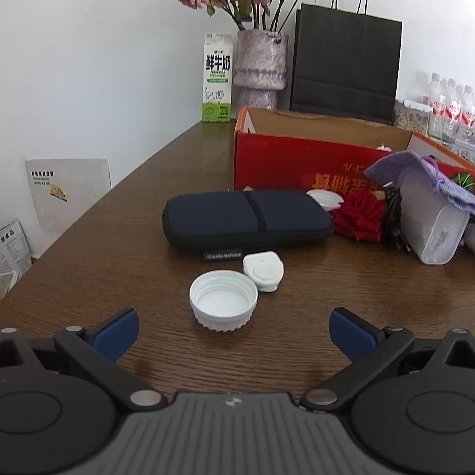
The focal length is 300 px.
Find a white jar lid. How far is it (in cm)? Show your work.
Position in the image: (222, 296)
Edge pixels: (190, 300), (256, 300)
Apparent size = 256 - 190 = 66 px
True size ≈ 4.0 cm
Distance from the camera = focal length × true size / apparent size = 300 × 4.0 / 66 = 18.2 cm
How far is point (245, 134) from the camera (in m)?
0.30
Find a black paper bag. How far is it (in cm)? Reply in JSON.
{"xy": [347, 55], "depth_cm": 58.4}
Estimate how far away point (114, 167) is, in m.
0.95
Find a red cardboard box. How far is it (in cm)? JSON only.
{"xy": [298, 151], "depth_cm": 30.1}
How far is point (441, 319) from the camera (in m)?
0.18
